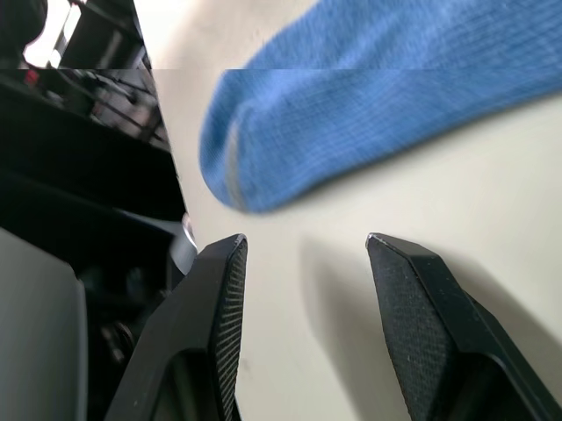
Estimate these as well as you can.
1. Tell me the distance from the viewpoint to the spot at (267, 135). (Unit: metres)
0.13
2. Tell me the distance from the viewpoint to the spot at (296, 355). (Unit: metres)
0.11
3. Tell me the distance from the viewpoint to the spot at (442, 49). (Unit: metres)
0.09
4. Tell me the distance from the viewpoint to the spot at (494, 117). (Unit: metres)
0.08
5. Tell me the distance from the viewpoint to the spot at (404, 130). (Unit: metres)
0.09
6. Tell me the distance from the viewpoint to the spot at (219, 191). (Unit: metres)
0.15
